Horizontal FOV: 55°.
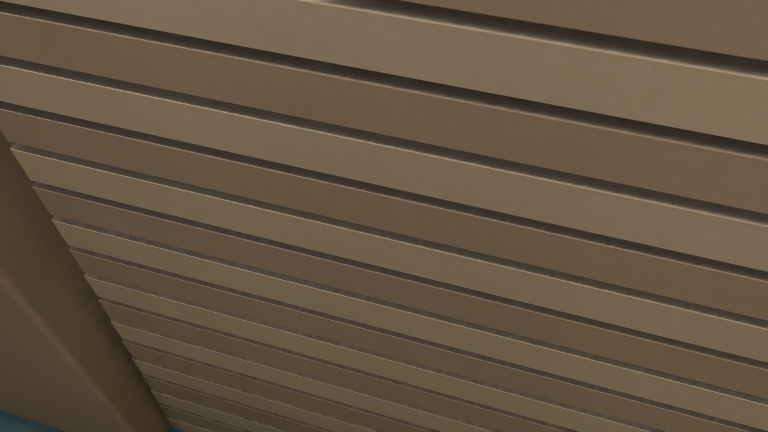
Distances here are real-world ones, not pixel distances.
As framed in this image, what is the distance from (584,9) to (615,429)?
80.6 cm

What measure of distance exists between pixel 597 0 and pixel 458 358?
0.699 m

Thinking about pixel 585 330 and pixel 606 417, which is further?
pixel 606 417

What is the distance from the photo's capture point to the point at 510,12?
2.074 ft

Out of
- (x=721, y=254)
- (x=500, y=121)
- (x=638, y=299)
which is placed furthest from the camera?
(x=638, y=299)

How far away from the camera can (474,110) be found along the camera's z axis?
735mm

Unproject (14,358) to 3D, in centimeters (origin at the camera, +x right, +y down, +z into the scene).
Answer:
(-80.2, 30.9, 159.7)

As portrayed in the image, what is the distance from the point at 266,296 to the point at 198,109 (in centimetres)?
42.3

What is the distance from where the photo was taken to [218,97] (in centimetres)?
84.5

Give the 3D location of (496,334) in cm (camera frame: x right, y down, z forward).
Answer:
(16.4, 17.3, 107.4)

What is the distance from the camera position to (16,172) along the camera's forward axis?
121.9 centimetres

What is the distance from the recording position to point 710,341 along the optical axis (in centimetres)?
91.8

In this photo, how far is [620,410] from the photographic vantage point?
1135 millimetres

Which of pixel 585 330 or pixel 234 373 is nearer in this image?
pixel 585 330

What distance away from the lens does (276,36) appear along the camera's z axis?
2.430 feet

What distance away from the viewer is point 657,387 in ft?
3.432

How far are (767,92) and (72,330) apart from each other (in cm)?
131.5

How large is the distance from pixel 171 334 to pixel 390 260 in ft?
2.183

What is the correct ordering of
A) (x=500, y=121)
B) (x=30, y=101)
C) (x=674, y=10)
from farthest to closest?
(x=30, y=101), (x=500, y=121), (x=674, y=10)

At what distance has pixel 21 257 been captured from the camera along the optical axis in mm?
1277

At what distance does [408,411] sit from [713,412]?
1.833 ft

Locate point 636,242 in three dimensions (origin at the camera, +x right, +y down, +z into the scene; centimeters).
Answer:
(28.0, 2.9, 81.6)

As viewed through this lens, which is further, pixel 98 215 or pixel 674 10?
pixel 98 215
